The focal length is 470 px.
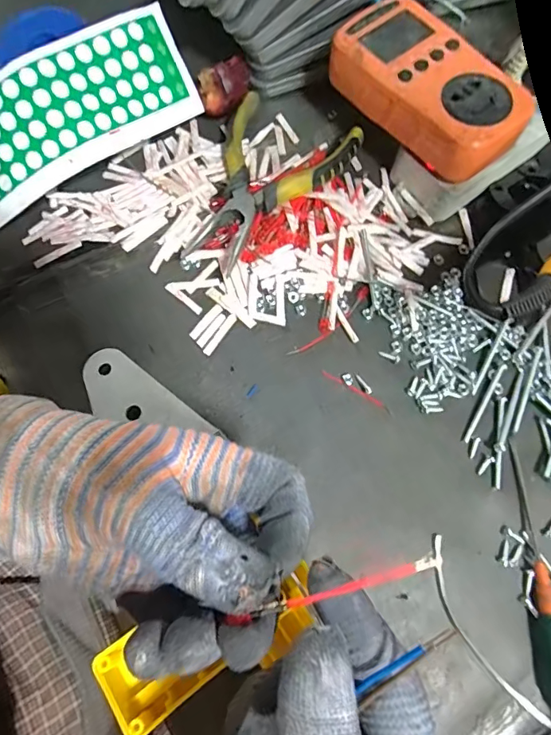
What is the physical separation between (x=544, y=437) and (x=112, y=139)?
339mm

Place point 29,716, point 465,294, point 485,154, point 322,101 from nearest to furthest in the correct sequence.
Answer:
point 29,716 < point 485,154 < point 465,294 < point 322,101

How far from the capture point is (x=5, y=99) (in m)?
0.298

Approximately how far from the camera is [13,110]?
29.9 centimetres

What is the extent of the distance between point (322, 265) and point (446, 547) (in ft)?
0.633

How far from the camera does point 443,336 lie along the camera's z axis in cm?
31.2

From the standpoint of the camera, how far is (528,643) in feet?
0.850

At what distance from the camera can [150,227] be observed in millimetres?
336

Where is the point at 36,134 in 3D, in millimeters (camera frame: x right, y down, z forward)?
(-152, -148, 302)

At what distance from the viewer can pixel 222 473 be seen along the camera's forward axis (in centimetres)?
18.3

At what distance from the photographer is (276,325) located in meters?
0.313

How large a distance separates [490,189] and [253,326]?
199mm

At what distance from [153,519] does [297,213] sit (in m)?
0.247

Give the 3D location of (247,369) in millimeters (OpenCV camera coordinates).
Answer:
(-18, 2, 304)

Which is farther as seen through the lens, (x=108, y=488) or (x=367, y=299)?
(x=367, y=299)

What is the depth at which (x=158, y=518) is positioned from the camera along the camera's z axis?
0.504 feet

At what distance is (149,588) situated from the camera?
0.593 ft

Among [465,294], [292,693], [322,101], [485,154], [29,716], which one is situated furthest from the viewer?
[322,101]

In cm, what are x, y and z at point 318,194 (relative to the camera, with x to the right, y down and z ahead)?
(3.1, -12.2, 33.6)

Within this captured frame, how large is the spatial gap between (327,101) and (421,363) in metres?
0.222

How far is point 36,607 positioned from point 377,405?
247 millimetres

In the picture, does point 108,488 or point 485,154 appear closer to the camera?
point 108,488

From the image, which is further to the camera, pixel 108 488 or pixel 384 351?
pixel 384 351
